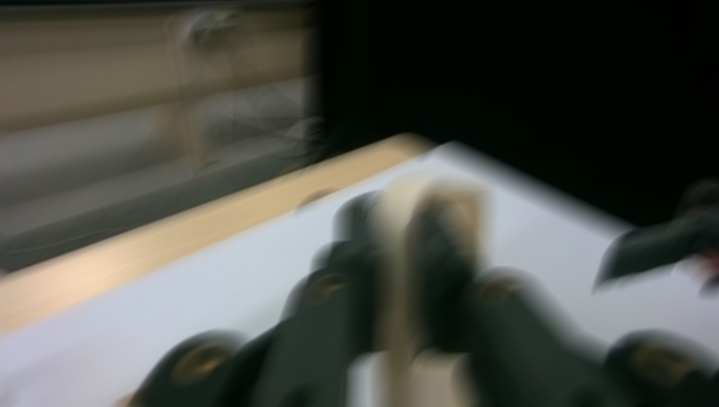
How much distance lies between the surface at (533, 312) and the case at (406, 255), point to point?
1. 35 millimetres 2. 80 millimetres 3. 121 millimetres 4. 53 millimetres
1.
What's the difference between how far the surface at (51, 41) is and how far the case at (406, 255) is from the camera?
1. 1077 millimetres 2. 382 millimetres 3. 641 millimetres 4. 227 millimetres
1.
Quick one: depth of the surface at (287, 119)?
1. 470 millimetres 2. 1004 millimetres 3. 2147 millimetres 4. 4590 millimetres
3.
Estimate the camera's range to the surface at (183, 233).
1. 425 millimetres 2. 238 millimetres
1.
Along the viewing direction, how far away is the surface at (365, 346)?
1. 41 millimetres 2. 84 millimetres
2.
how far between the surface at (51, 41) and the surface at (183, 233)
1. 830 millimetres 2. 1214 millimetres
2.
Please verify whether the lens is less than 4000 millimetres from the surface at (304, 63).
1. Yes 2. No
1.
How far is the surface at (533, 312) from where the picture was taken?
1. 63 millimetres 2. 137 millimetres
1.
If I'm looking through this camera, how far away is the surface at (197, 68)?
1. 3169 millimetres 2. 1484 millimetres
2.
